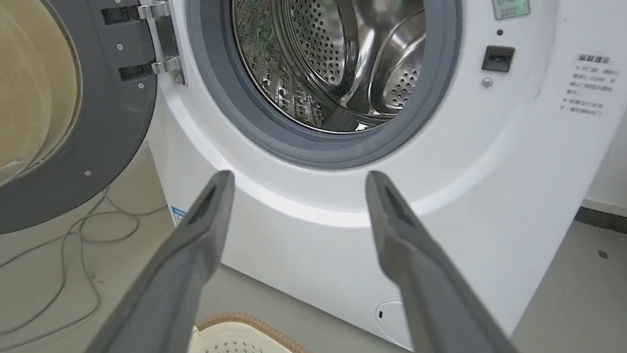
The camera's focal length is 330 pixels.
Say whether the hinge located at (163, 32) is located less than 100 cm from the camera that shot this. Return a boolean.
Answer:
True
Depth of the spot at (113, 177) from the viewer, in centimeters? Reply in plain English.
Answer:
About 48.6 cm from the camera.
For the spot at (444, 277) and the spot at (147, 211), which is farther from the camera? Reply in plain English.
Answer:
The spot at (147, 211) is further away.
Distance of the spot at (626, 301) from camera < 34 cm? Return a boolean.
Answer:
False
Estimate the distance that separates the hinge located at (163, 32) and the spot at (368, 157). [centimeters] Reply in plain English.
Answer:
Somewhere around 32.0 cm.
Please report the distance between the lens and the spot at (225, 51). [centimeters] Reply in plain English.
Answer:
I'd estimate 47.3 cm.
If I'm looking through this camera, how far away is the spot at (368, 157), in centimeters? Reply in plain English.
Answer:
The depth is 40.4 cm.
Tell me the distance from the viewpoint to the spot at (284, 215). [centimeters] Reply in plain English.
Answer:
It's 50.1 cm away.
